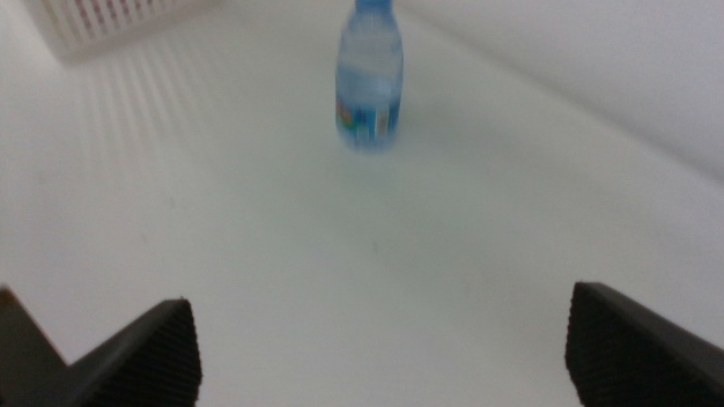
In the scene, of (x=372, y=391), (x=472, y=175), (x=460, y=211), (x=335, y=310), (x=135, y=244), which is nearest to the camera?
(x=372, y=391)

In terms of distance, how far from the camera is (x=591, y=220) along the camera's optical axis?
52.4 centimetres

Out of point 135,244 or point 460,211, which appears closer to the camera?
point 135,244

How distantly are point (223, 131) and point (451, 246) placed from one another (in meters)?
0.275

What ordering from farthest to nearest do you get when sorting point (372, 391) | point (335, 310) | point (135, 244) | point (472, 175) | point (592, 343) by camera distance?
point (472, 175), point (135, 244), point (335, 310), point (372, 391), point (592, 343)

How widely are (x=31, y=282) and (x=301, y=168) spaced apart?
25.9 centimetres

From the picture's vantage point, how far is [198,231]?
48.7 cm

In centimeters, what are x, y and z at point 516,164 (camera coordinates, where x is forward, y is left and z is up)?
(56.8, -16.8, 4.2)

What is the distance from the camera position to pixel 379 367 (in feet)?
1.357

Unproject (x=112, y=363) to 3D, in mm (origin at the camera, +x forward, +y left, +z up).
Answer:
(88, 42, -27)

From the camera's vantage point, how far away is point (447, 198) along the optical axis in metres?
0.529

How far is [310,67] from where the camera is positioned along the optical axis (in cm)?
63.8

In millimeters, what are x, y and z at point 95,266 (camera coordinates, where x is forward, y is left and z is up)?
(461, 233, -55)

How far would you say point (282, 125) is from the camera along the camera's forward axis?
0.577 m

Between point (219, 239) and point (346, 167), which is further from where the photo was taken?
point (346, 167)

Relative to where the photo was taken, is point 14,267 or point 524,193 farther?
point 524,193

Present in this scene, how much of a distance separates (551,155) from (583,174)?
3.9cm

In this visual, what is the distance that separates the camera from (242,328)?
428 millimetres

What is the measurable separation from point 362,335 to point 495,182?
0.740ft

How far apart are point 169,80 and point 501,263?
17.03 inches

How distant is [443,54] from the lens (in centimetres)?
67.5

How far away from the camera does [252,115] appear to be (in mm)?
585

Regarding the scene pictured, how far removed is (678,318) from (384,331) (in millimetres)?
258
